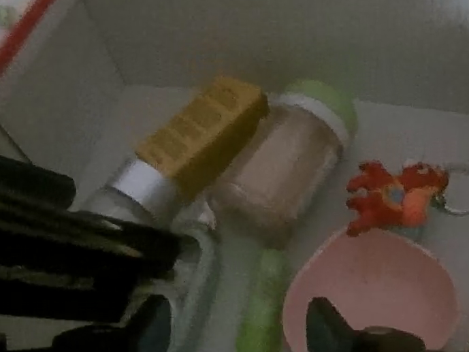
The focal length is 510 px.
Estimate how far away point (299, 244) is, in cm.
23.7
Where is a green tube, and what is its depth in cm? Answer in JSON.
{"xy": [259, 332], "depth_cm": 20.9}
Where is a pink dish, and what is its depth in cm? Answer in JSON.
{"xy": [380, 280], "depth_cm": 20.9}
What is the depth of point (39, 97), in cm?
25.1
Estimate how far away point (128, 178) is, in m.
0.241
